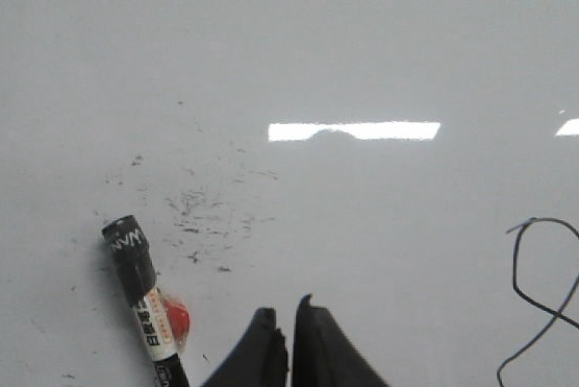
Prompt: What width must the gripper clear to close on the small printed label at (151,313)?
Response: ~15 mm.

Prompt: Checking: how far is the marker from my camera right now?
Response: ~271 mm.

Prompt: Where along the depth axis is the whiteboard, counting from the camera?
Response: ~286 mm.

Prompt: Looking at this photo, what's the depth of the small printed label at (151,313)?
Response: ~279 mm.

